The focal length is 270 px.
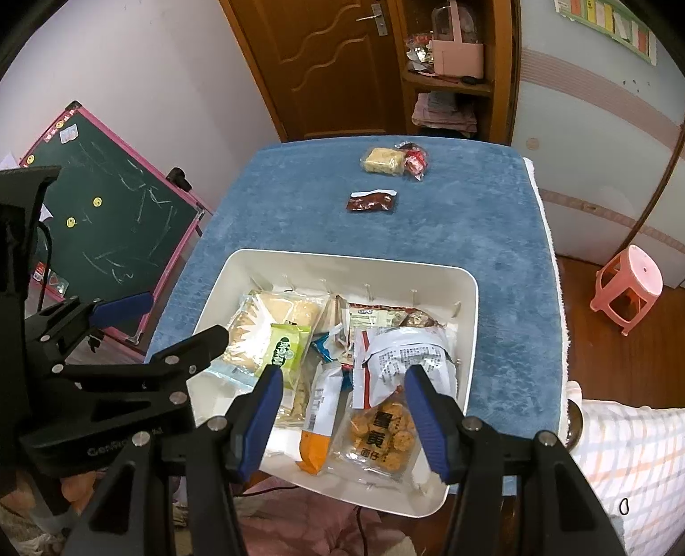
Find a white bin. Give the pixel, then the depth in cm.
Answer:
(325, 258), 32.4 cm

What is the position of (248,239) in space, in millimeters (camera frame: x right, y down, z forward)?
(-177, -74, 492)

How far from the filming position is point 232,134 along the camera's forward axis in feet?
4.19

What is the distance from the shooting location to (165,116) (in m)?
0.85

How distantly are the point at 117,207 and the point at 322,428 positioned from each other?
32.87 inches

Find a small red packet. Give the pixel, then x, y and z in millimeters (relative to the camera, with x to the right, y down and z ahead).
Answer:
(414,162), at (133, -217, 464)

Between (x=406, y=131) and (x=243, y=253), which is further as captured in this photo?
(x=406, y=131)

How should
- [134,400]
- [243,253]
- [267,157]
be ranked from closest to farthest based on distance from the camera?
[134,400] < [243,253] < [267,157]

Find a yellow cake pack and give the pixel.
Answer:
[383,161]

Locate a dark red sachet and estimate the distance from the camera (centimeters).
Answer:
[372, 202], 45.3 centimeters

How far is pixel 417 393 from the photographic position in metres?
0.10

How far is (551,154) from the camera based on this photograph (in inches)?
26.16

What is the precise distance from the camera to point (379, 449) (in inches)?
9.16

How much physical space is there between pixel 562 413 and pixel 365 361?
27.0 cm

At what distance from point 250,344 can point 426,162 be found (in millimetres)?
465

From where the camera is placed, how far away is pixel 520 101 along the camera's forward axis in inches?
22.37

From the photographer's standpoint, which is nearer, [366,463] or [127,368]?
[127,368]

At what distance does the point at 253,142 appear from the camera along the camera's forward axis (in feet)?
4.76

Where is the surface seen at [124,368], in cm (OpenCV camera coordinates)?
(-9.5, 3.7, 8.6)

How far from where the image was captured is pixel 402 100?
1266mm

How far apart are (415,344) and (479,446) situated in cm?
17.5
